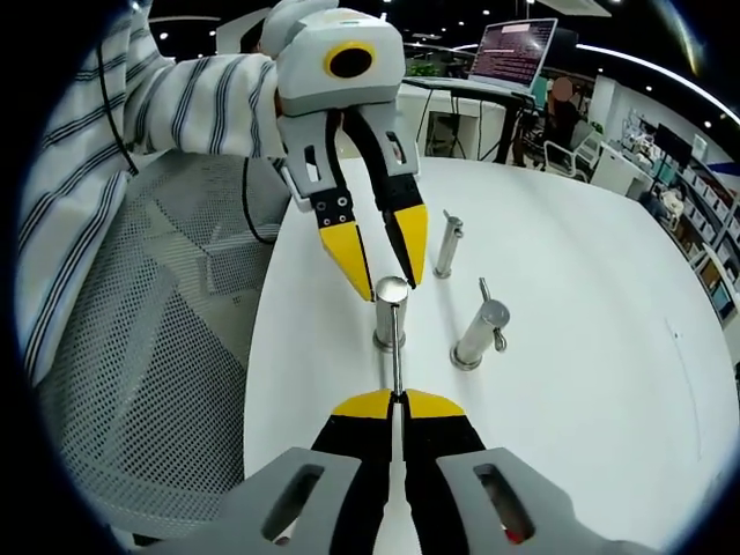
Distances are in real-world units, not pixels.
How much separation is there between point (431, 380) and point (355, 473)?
0.430ft

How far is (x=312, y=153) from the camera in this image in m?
0.128

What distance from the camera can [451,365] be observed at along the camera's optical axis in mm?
178

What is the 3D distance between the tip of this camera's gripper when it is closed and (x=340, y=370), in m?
0.061

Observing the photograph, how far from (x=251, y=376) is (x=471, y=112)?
76.20 inches

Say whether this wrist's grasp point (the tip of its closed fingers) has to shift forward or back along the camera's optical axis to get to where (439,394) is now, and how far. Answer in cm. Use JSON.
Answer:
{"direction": "forward", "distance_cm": 3.7}

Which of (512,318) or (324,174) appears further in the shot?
(512,318)

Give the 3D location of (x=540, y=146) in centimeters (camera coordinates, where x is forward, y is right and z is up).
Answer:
(147.7, 126.5, 111.8)

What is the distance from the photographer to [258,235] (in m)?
0.272

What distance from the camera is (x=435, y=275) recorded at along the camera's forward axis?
0.238 metres

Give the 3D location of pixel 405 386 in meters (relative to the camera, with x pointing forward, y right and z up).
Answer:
(0.166, 0.014, -0.075)

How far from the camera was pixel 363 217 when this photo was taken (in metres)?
0.298

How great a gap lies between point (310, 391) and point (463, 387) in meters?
0.113

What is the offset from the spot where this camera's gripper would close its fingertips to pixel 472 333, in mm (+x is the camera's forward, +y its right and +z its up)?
(24, 52, 29)

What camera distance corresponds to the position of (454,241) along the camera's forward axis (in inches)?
7.88

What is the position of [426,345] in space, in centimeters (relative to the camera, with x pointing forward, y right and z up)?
(18.9, 3.2, -4.9)

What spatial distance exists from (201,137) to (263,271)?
0.564 feet

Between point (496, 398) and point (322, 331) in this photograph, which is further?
point (322, 331)

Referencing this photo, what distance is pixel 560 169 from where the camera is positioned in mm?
1516

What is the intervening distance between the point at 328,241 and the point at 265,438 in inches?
5.69

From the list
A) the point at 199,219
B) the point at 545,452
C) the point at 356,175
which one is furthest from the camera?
the point at 356,175

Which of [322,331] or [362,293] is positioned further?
[322,331]

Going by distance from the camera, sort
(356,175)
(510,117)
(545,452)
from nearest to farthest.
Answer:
(545,452) < (356,175) < (510,117)

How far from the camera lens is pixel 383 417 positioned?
0.083m

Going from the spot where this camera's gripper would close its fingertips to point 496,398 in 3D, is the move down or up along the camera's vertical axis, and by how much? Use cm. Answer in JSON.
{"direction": "down", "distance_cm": 2.6}

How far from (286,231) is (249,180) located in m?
0.090

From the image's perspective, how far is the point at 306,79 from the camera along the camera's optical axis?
3.65 inches
